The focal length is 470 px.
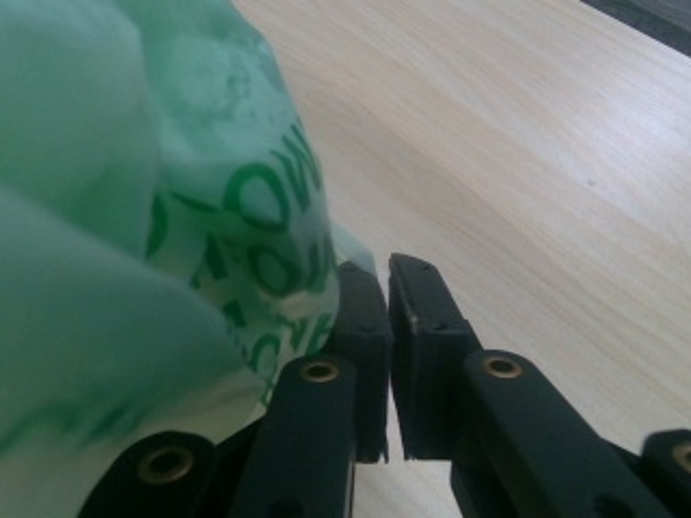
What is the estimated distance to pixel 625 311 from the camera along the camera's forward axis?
20.2 centimetres

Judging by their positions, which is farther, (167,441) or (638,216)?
(638,216)

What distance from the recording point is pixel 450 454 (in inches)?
3.11

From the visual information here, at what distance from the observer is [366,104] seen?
0.254m

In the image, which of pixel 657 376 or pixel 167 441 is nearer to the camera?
pixel 167 441

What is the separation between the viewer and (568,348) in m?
0.196

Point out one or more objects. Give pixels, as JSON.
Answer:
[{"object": "green bag", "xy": [85, 216]}]

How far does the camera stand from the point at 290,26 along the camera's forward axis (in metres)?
0.281

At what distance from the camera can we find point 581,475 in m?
0.050

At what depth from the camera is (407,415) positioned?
0.267 feet

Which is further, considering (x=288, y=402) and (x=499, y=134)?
(x=499, y=134)

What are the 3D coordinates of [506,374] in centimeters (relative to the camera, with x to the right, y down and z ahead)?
(2.3, 1.7, 6.9)

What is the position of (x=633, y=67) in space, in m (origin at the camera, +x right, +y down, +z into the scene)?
(0.163, -0.108, 0.266)

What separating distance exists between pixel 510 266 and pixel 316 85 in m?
0.143

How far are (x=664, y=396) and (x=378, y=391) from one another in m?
0.166

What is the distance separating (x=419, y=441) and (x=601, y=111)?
239 mm

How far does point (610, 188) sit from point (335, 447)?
226 mm

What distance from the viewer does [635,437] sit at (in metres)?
0.181
